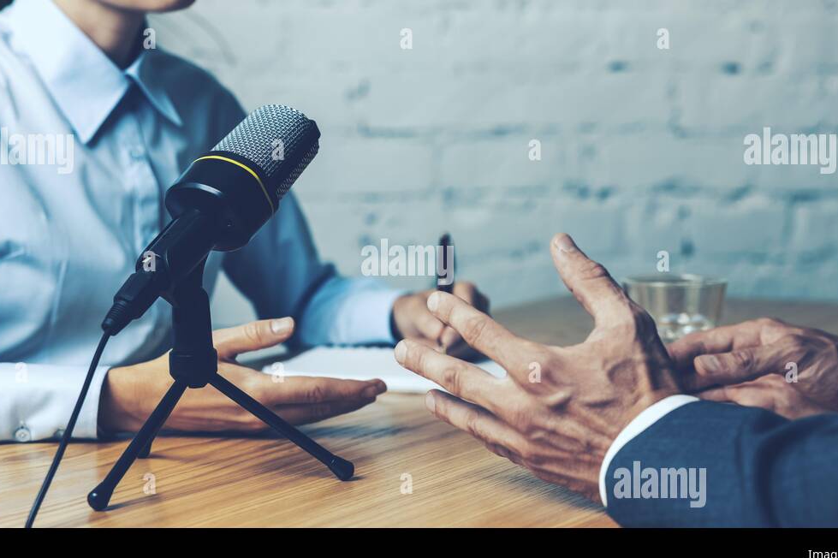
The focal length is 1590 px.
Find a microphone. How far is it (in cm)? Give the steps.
Pixel: (218, 203)
Edge pixels: (103, 329), (300, 114)
Size in pixels = sqrt((300 - 103)^2 + (329 - 114)^2) = 292 px
Physical size ≈ 17.8 cm
Depth = focal length * physical size / size in pixels = 1590 * 17.8 / 292 = 96.9 cm
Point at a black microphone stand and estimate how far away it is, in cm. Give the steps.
Pixel: (199, 376)
Edge pixels: (165, 293), (339, 478)
Size in pixels = sqrt((339 - 165)^2 + (478 - 293)^2) = 254 px
Physical size ≈ 16.1 cm
Depth = focal length * physical size / size in pixels = 1590 * 16.1 / 254 = 100.8 cm
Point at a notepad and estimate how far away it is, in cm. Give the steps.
Pixel: (361, 366)
Edge pixels: (265, 366), (503, 375)
Size in pixels = sqrt((503 - 265)^2 + (375 - 366)^2) = 238 px
Physical size ≈ 20.5 cm
Depth = focal length * physical size / size in pixels = 1590 * 20.5 / 238 = 137.0 cm
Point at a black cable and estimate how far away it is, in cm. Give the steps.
Pixel: (67, 432)
Edge pixels: (27, 527), (107, 332)
Size in pixels = sqrt((107 - 27)^2 + (527 - 332)^2) = 211 px
Physical size ≈ 12.6 cm
Depth = focal length * physical size / size in pixels = 1590 * 12.6 / 211 = 94.9 cm
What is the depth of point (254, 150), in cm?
98.5
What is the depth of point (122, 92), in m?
1.38
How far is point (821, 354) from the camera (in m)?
1.14
